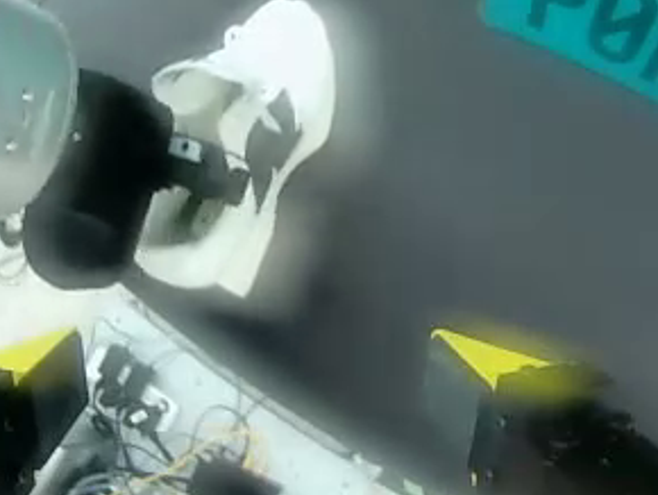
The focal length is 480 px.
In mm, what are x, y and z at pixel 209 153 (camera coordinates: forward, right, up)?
(252, -65, 51)

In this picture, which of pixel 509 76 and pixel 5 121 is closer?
pixel 5 121

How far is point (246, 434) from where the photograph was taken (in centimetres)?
103.1

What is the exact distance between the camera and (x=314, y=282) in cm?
40.6

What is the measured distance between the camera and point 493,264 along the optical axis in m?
0.379

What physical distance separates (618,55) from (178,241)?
1.345 feet

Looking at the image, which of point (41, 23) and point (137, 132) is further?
point (137, 132)

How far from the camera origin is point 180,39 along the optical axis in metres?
0.491

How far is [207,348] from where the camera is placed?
16.22 inches

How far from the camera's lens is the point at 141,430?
1.051m

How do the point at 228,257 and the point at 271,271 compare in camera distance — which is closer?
the point at 228,257

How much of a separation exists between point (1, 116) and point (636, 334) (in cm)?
44.2

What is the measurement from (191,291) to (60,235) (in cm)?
20.8

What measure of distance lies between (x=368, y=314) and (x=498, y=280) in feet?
0.359

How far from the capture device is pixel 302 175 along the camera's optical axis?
0.427 metres

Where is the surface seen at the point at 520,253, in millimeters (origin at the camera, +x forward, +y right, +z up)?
(376, 159, -9)

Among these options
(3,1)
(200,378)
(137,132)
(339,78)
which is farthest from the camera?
(200,378)

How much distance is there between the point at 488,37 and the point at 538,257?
0.706ft

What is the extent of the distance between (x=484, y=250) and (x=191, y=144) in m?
0.251

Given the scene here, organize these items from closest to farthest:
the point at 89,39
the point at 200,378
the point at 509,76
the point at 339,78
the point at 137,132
1. the point at 137,132
2. the point at 509,76
3. the point at 339,78
4. the point at 89,39
5. the point at 200,378

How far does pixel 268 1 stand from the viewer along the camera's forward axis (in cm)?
47.7

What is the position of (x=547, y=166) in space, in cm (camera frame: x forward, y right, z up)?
(38.4, 19.3, 6.2)

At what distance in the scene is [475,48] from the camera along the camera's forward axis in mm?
418
